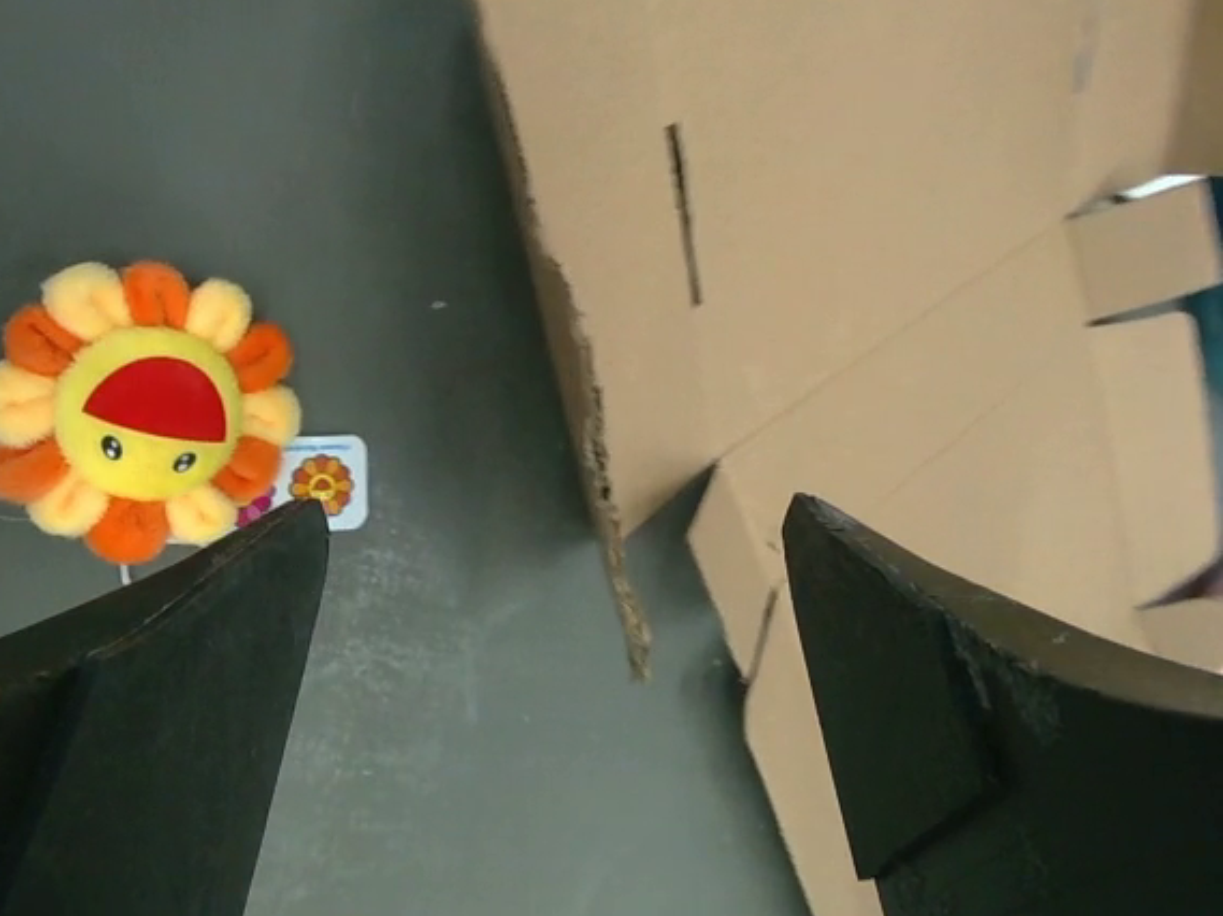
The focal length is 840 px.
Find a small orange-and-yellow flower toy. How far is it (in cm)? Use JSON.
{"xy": [136, 416], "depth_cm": 18.4}
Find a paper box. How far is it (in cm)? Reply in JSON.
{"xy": [815, 130], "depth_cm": 29.8}
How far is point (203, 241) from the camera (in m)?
0.21
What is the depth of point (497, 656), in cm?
26.0
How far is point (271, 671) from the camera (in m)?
0.12
